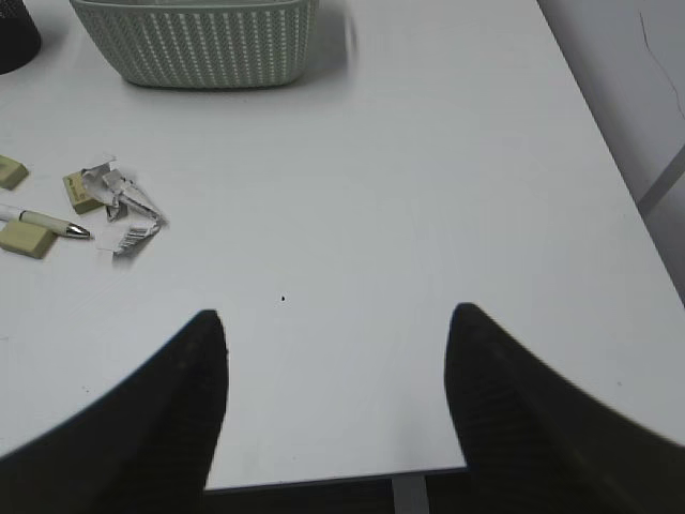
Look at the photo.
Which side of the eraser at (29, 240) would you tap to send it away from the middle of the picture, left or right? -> Right.
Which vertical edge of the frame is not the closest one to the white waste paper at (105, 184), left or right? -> Right.
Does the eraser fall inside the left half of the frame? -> Yes.
